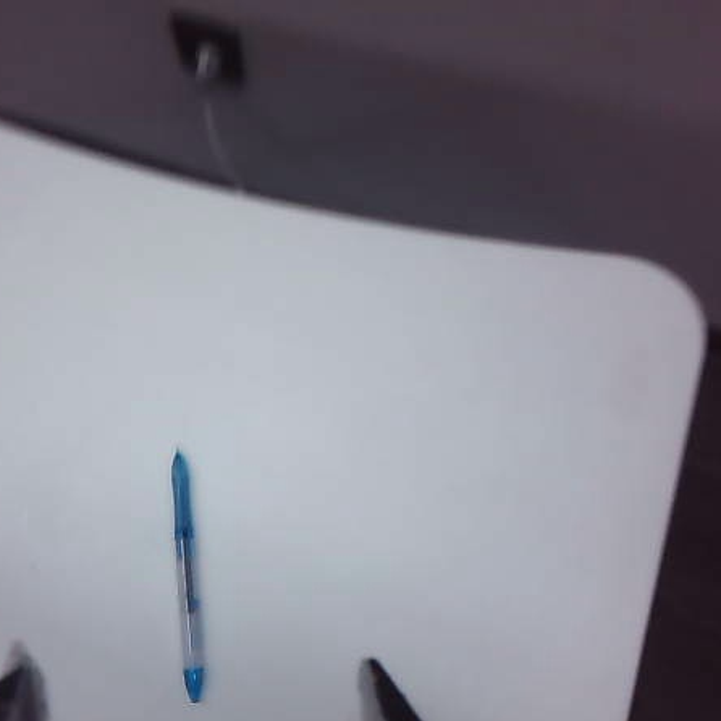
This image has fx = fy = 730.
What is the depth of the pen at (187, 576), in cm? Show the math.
Physical size ≈ 13.8 cm
Opposite edges: (180, 453), (195, 701)
Size in pixels = sqrt((195 - 180)^2 + (701 - 453)^2) = 248 px
Distance from the camera = focal length * physical size / size in pixels = 730 * 13.8 / 248 = 40.6 cm
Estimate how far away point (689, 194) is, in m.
0.821
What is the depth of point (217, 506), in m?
0.432
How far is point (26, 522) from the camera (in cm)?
43.8
